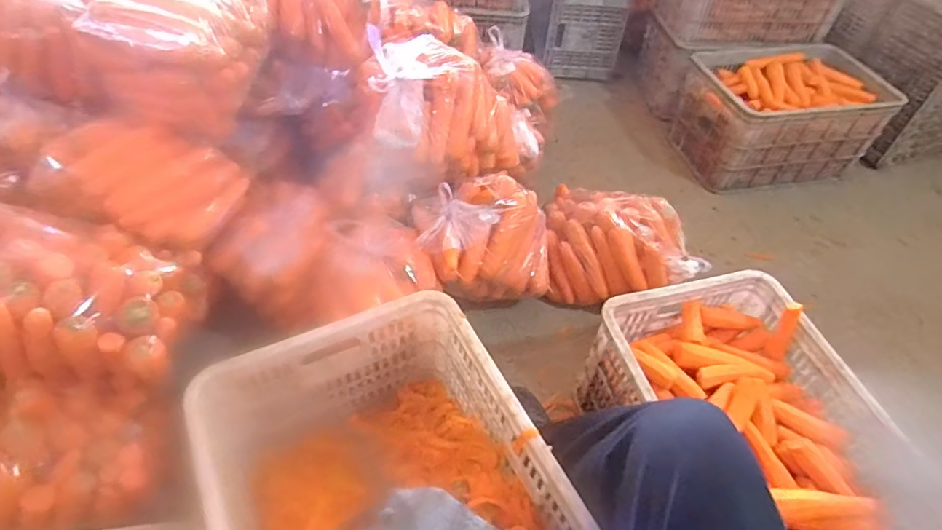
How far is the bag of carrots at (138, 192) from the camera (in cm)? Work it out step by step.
Endpoints: (46, 144), (233, 212)
Actual span ≈ 34.7 cm
Apparent span = sqrt((233 - 46)^2 + (212 - 144)^2) = 199 px
Focal length ≈ 530 px
Distance = focal length * actual span / apparent span = 530 * 34.7 / 199 = 92.4 cm
